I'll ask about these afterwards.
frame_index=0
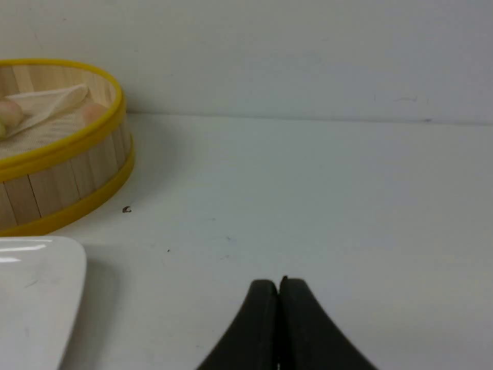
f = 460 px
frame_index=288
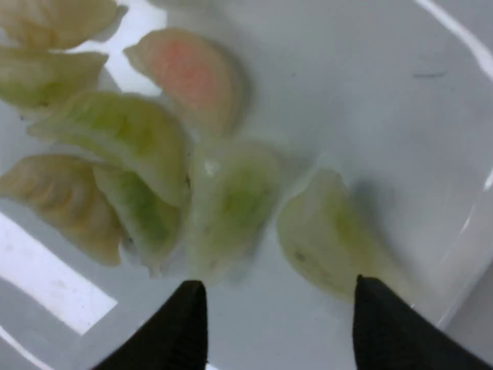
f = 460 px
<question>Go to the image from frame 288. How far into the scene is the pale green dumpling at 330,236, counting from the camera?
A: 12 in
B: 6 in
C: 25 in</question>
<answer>B</answer>
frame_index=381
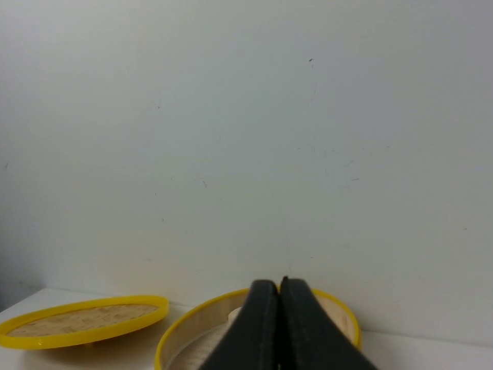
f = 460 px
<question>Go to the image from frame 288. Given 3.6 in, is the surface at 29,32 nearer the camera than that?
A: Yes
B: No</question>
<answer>B</answer>
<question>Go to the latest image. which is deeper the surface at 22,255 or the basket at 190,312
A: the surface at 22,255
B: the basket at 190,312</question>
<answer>A</answer>
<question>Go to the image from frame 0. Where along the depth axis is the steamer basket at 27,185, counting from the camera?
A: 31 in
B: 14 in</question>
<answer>B</answer>
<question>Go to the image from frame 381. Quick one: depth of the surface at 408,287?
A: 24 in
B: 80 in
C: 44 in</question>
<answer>A</answer>
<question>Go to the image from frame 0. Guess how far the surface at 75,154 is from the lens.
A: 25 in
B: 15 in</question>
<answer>B</answer>
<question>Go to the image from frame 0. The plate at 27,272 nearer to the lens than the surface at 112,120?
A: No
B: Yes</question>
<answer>B</answer>
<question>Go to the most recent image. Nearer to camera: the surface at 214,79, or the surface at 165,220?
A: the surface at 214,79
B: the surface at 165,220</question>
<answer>A</answer>
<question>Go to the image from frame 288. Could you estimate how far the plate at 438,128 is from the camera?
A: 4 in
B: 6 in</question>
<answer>B</answer>
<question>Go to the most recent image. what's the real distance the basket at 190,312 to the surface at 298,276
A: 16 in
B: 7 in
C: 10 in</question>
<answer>B</answer>
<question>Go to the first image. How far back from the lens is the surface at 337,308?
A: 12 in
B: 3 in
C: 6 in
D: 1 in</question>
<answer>A</answer>
